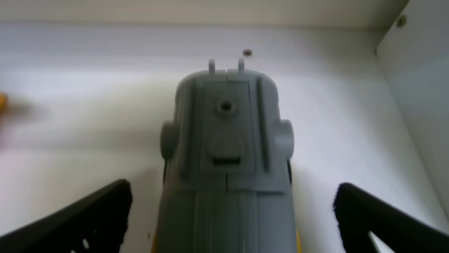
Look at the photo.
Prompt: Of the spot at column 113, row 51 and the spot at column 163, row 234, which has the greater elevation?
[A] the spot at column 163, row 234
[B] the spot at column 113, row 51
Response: A

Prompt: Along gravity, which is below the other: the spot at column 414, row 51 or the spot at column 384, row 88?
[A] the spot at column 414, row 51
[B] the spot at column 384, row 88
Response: B

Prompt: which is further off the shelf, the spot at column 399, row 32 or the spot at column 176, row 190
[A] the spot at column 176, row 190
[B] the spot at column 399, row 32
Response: A

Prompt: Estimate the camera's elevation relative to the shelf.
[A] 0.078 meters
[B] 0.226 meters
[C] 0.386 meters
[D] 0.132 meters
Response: D

